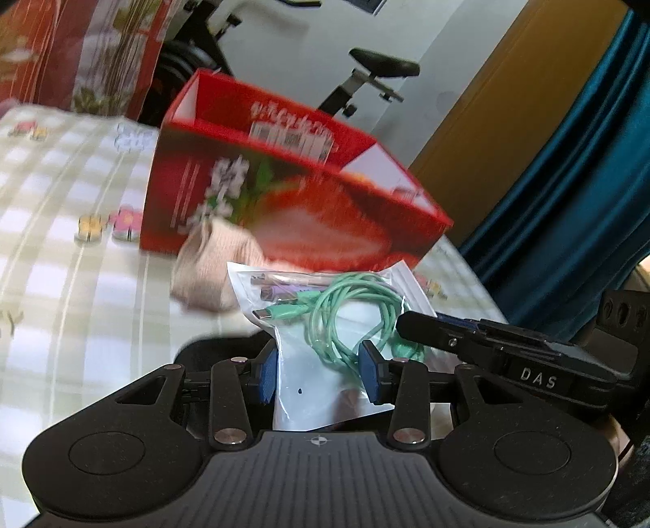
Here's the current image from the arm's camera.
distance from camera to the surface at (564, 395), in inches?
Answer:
approximately 4.0 in
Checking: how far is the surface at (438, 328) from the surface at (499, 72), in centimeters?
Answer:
approximately 79.7 cm
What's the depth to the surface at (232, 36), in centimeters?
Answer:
approximately 92.3 cm
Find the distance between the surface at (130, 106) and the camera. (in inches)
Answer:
approximately 26.8 in
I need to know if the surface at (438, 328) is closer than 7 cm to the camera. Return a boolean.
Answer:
false
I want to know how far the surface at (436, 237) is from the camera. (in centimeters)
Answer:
approximately 32.3 cm
